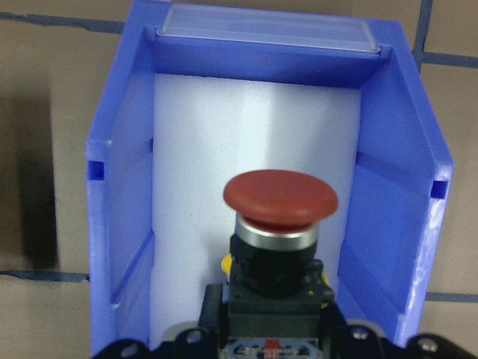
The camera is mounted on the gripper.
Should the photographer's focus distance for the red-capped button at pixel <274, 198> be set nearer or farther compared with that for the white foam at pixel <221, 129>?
nearer
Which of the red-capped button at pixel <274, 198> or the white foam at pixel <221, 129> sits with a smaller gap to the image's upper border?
the white foam
